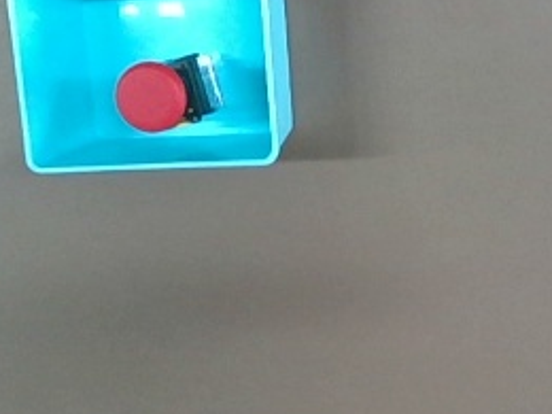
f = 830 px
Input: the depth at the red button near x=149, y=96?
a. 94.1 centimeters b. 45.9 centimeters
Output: b
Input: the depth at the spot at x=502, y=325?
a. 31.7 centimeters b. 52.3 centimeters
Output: b
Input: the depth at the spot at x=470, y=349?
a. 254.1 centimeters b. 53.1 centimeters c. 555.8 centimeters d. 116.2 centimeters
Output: b
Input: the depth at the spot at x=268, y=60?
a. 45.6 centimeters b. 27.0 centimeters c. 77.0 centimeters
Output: a
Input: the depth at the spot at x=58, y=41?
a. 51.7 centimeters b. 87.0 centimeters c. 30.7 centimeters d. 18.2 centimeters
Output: a
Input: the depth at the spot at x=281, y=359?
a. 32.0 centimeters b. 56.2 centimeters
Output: b
